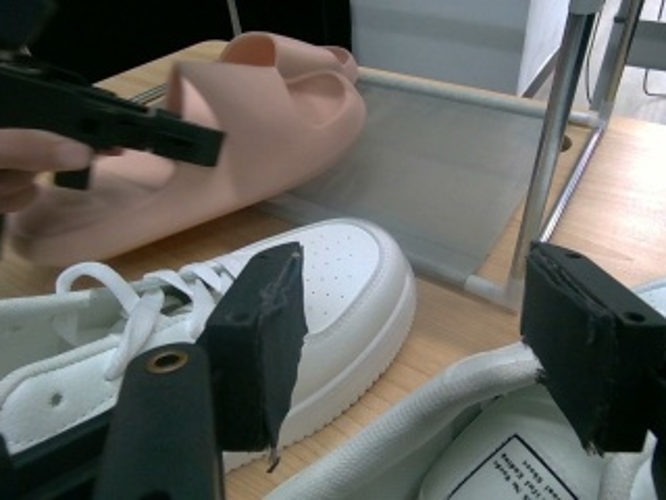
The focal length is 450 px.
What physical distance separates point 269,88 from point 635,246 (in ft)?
0.897

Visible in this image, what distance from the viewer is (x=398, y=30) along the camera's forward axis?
1.776 m

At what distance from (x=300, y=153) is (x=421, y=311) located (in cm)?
14.3

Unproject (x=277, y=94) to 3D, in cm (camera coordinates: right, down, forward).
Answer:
(-3.7, -10.6, 31.4)

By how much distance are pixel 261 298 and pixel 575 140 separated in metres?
0.412

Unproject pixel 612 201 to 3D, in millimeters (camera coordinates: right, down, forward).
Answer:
(217, -38, 330)

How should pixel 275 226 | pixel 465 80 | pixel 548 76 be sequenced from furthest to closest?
pixel 548 76 > pixel 465 80 > pixel 275 226

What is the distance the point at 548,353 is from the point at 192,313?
13.3cm

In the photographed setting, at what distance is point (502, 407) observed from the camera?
0.161 meters

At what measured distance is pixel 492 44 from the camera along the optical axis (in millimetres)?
1601

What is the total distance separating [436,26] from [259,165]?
5.361 feet

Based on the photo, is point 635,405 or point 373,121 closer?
point 635,405

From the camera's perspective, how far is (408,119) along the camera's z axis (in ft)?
1.481

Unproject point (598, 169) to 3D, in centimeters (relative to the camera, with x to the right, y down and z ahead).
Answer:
(22.5, -6.8, 36.2)

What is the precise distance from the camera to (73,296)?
0.600ft

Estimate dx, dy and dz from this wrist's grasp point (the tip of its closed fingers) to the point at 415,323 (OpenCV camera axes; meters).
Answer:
(0.030, 0.037, 0.155)

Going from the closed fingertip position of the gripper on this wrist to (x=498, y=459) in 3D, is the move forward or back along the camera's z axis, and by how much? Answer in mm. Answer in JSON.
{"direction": "forward", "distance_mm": 34}

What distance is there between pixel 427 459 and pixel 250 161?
22.2 cm

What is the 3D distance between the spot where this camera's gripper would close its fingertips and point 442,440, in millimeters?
85

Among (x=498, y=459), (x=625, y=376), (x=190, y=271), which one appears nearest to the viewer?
(x=625, y=376)

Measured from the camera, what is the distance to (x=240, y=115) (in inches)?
11.80

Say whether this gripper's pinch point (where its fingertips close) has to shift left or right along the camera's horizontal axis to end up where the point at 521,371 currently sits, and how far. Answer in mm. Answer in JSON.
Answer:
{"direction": "right", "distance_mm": 32}

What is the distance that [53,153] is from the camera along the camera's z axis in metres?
0.227

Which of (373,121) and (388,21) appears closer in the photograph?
(373,121)

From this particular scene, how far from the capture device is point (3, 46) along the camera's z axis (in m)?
0.230

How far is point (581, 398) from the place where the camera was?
2.91 inches

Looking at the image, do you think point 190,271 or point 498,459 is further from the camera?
point 190,271
